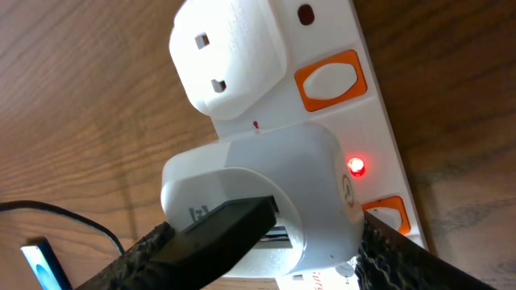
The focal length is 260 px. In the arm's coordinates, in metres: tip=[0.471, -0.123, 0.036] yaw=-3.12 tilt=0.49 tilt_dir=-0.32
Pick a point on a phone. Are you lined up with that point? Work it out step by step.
Phone: pixel (38, 252)
Going straight down, the gripper lands at: (255, 240)
Gap right in the image ≈ -0.325 m
Gap up in the image ≈ -0.157 m
Image right, in the arm's axes = (cos(yaw), sin(yaw)) = (cos(-3.12), sin(-3.12)) = (-1.000, -0.022)
Image up, in the arm's axes = (-sin(yaw), cos(yaw)) = (0.022, -1.000)
Move = gap right × image right + gap up × image up = -0.325 × (-1.000, -0.022) + (-0.157) × (0.022, -1.000) = (0.322, 0.164) m
Target = tip + move = (0.471, -0.123) + (0.322, 0.164) = (0.793, 0.041) m
Distance to move = √(0.322² + 0.164²) = 0.361 m
Lined up (within 0.02 m)? 0.361 ≥ 0.02, so no
